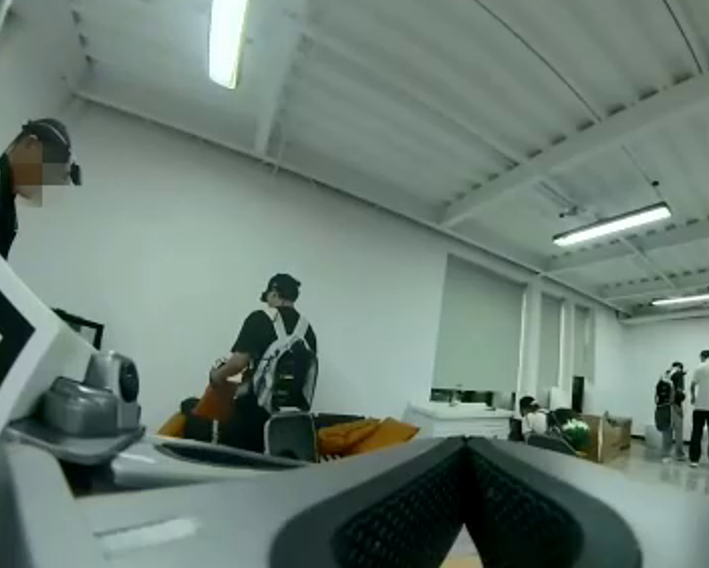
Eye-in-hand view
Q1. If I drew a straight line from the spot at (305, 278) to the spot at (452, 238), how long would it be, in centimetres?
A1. 173 centimetres

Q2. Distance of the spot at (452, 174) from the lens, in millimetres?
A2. 2551 millimetres

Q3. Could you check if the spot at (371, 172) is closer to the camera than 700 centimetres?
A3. Yes

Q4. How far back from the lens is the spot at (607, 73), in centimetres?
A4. 110 centimetres

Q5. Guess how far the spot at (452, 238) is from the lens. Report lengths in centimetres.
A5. 340 centimetres

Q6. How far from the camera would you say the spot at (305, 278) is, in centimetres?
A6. 280 centimetres

